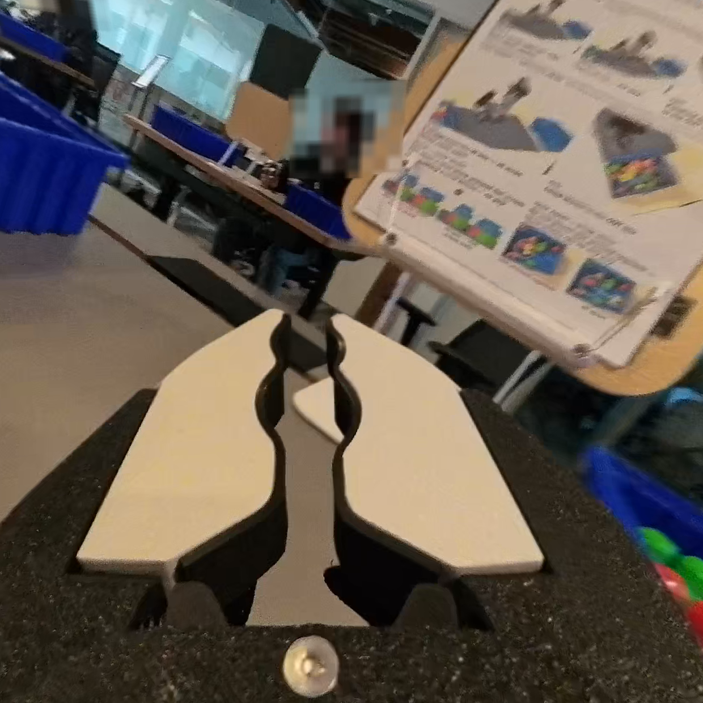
Estimate how far from the lens the point at (279, 403) is. A rough figure will do.
Answer: about 10 centimeters
For this photo, is the point at (41, 58) or the point at (173, 574) closer to the camera?
Answer: the point at (173, 574)
How far from the point at (41, 58) is the point at (672, 418)? A rough figure will do.
Answer: about 463 centimeters
Check whether the distance from the camera to the point at (672, 418) is below 200 centimeters. Yes or no?
Answer: no
Estimate the camera's range to the point at (339, 436). A rough figure will do.
Answer: about 40 centimeters
The point at (235, 237) — depth? A rough figure will do.
Answer: about 241 centimeters
Estimate the distance between the camera and the point at (252, 431). A rough figure will do.
Answer: about 8 centimeters
